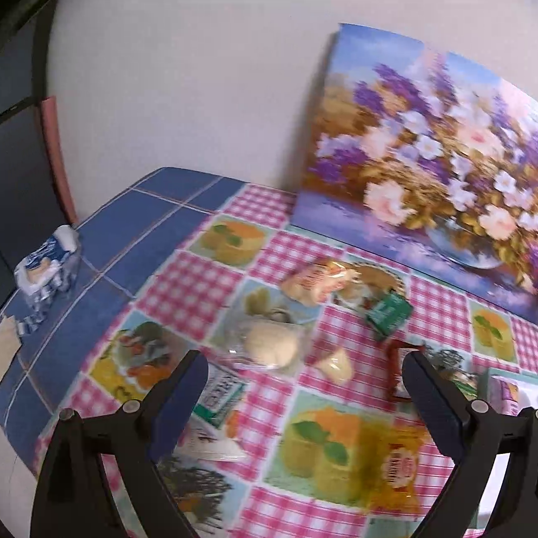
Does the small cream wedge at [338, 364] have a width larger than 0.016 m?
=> Yes
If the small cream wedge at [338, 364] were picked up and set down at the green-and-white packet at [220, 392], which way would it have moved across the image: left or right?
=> left
